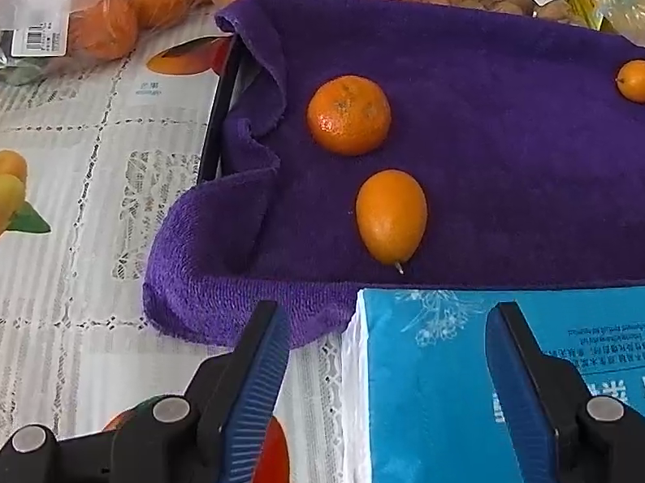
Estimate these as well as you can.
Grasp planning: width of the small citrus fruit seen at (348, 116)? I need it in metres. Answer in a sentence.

The small citrus fruit seen at (348, 116) is roughly 0.043 metres across.

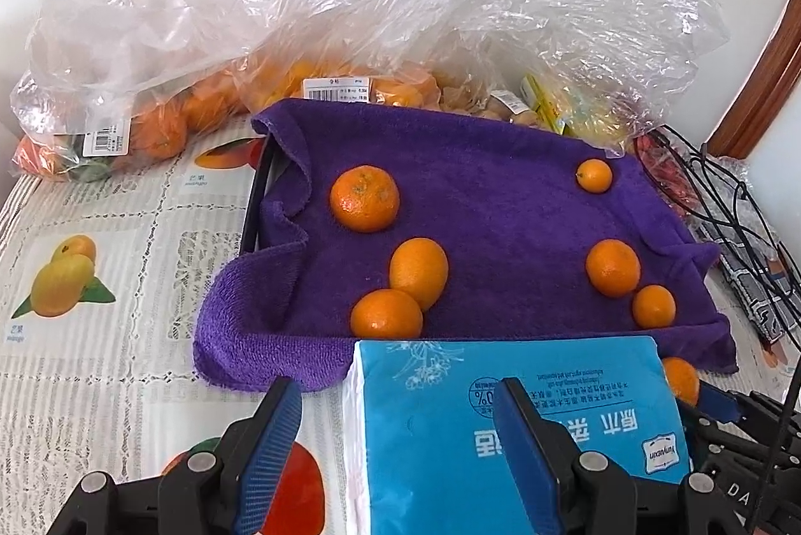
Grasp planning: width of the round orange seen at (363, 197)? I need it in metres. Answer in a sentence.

The round orange seen at (363, 197) is roughly 0.042 metres across.

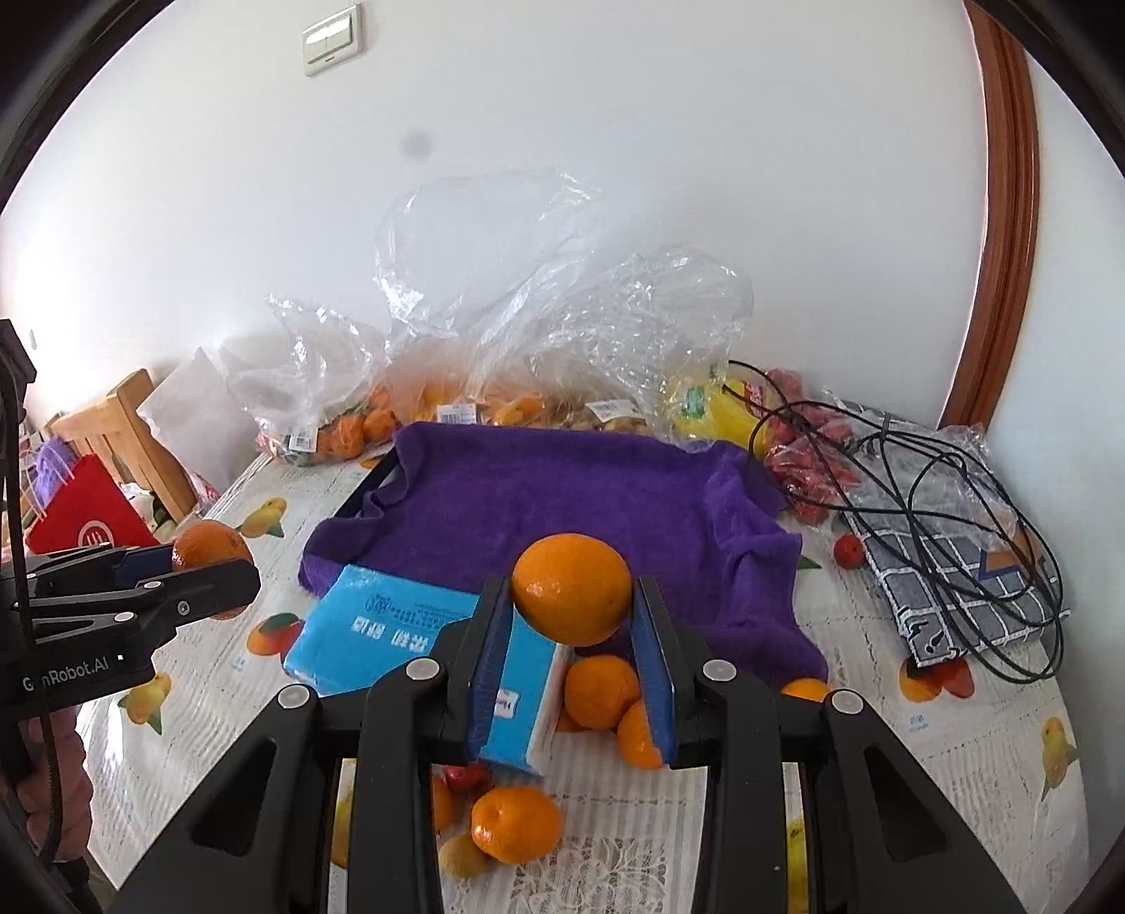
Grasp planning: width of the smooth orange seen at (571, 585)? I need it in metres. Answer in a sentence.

The smooth orange seen at (571, 585) is roughly 0.032 metres across.

